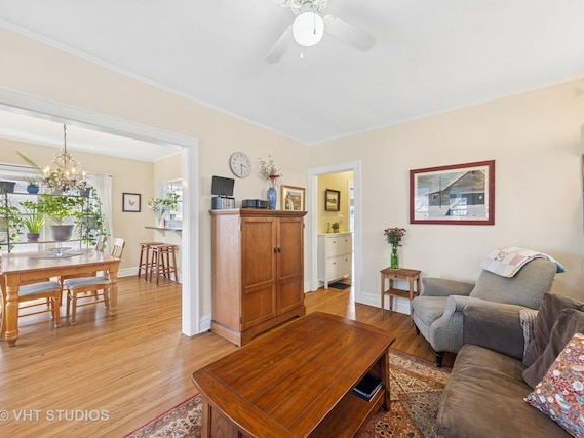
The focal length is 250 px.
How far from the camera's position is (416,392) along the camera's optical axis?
1814 millimetres

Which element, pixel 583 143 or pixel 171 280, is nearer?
pixel 583 143

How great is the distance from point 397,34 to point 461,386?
7.26ft

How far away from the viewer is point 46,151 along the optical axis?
4.39 metres

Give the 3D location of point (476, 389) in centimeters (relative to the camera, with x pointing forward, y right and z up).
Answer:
(121, 90, -83)

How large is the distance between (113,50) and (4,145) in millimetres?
3834

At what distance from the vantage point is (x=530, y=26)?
1.71 metres

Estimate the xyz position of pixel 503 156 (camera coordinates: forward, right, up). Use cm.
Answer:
(265, 224, 66)

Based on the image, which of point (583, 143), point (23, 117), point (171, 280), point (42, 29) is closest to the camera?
point (42, 29)

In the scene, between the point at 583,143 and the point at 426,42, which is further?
the point at 583,143

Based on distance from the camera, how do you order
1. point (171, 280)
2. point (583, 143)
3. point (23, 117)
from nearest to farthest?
1. point (583, 143)
2. point (23, 117)
3. point (171, 280)

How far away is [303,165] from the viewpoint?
14.0ft

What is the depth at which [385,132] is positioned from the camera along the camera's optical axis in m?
3.46

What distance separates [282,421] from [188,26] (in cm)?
235

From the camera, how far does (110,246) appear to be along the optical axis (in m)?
5.11

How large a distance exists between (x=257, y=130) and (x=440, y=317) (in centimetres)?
303

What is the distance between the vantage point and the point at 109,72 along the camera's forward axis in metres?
2.17

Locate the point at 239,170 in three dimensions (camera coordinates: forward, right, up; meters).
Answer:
(3.22, -0.67, 0.62)

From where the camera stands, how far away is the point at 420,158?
3187mm

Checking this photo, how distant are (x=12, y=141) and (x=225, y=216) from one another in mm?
4289

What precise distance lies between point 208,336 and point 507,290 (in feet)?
9.41

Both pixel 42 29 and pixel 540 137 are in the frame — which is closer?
pixel 42 29

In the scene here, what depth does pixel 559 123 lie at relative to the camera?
2.37m
